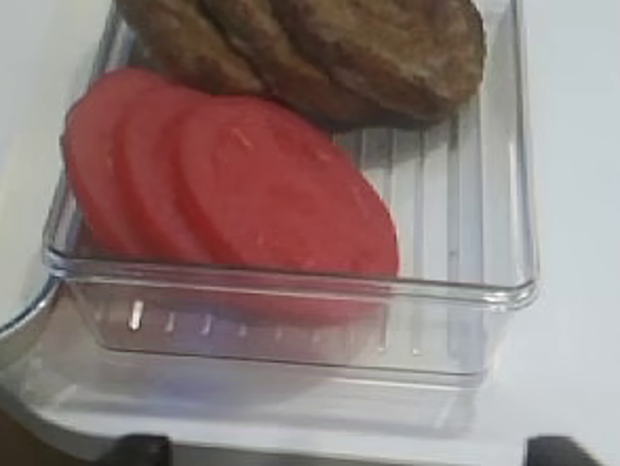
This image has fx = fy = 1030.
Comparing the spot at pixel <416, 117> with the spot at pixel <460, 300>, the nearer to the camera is the spot at pixel <460, 300>.
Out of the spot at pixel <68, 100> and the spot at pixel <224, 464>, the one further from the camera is the spot at pixel <68, 100>.
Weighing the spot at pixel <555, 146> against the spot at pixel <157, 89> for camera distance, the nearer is the spot at pixel <157, 89>.
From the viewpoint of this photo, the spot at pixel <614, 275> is 13 in away.
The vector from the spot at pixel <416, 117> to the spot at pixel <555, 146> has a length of 2 in.
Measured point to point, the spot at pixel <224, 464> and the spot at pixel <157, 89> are 5 in apart.
